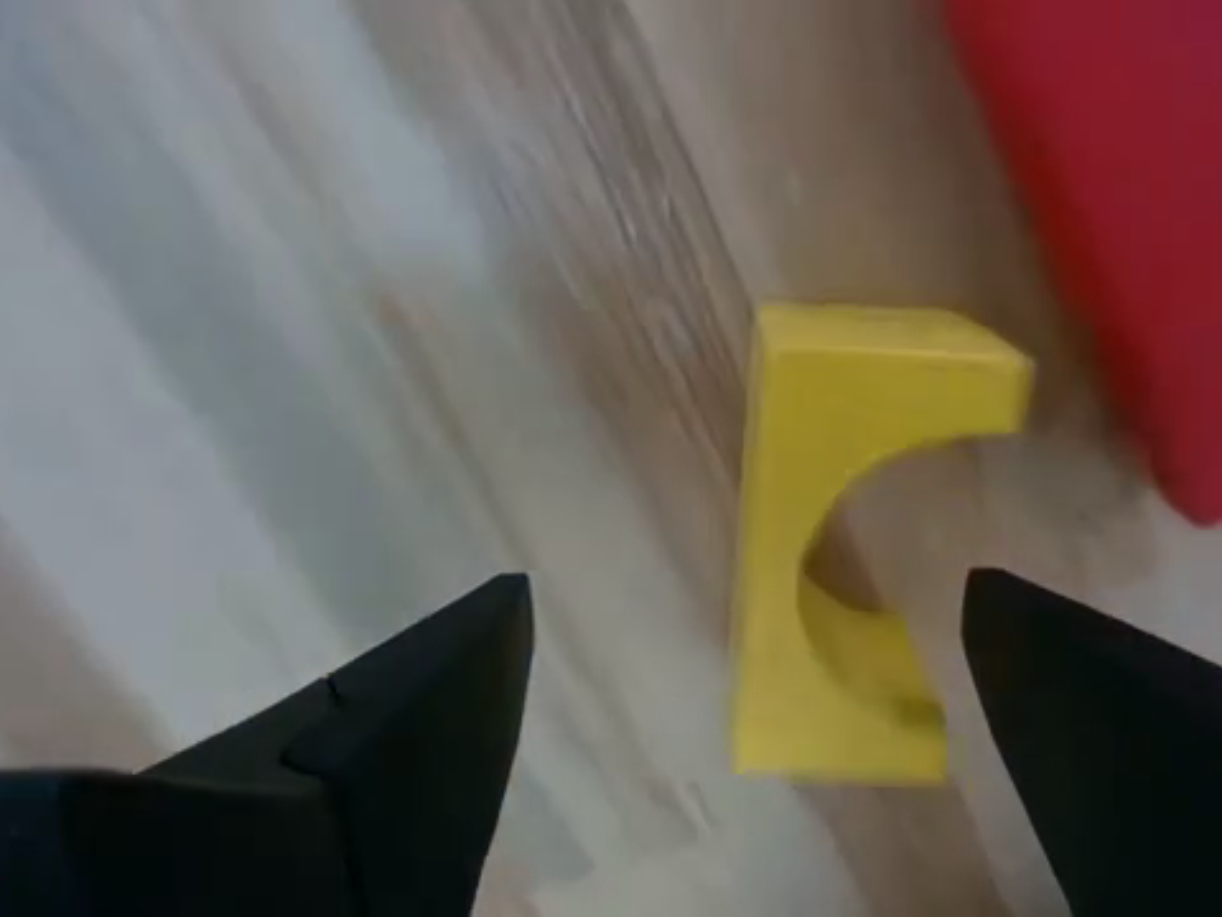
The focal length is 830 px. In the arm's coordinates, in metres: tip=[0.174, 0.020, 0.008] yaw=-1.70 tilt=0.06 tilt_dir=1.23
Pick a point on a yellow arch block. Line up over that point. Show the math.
Yellow arch block: at (777, 531)
Spot straight below the gripper: (745, 611)
Error right in the picture ≈ 0.003 m
Error up in the picture ≈ 0.015 m
Picture right, in the arm's axes = (cos(yaw), sin(yaw)) = (cos(-1.70), sin(-1.70)) = (-0.129, -0.992)
Picture up, in the arm's axes = (-sin(yaw), cos(yaw)) = (0.992, -0.129)
Move = error right * picture right + error up * picture up = 0.003 * (-0.129, -0.992) + 0.015 * (0.992, -0.129) = (0.014, -0.005) m
Goal = tip + move = (0.174, 0.020) + (0.014, -0.005) = (0.188, 0.015) m
Distance to move = sqrt(0.014^2 + (-0.005)^2) = 0.015 m
Lined up before moving (within 0.02 m)? 0.015 < 0.02, so yes
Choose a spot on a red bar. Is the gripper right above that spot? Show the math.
Red bar: at (1172, 243)
Spot straight below the gripper: (745, 611)
Error right in the picture ≈ 0.051 m
Error up in the picture ≈ 0.046 m
Picture right, in the arm's axes = (cos(yaw), sin(yaw)) = (cos(-1.70), sin(-1.70)) = (-0.129, -0.992)
Picture up, in the arm's axes = (-sin(yaw), cos(yaw)) = (0.992, -0.129)
Move = error right * picture right + error up * picture up = 0.051 * (-0.129, -0.992) + 0.046 * (0.992, -0.129) = (0.039, -0.057) m
Goal = tip + move = (0.174, 0.020) + (0.039, -0.057) = (0.213, -0.037) m
Distance to move = sqrt(0.039^2 + (-0.057)^2) = 0.069 m
Lined up (within 0.02 m)? 0.069 >= 0.02, so no
